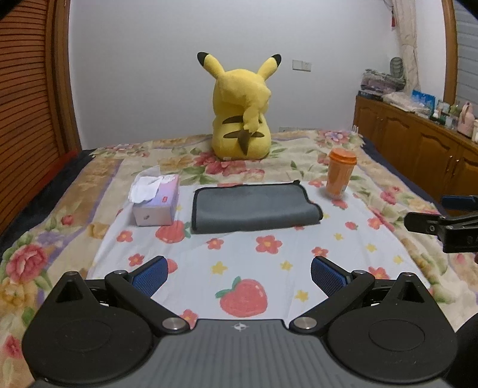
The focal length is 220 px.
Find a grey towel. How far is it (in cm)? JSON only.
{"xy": [254, 207], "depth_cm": 53.1}
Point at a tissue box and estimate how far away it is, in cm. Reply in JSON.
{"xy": [155, 200], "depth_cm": 46.4}
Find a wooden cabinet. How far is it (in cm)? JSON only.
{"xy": [418, 143], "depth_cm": 110.5}
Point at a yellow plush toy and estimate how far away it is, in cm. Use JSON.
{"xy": [242, 119], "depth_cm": 77.4}
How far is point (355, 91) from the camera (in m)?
1.68
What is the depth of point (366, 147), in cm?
102.2
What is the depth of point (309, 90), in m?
1.66
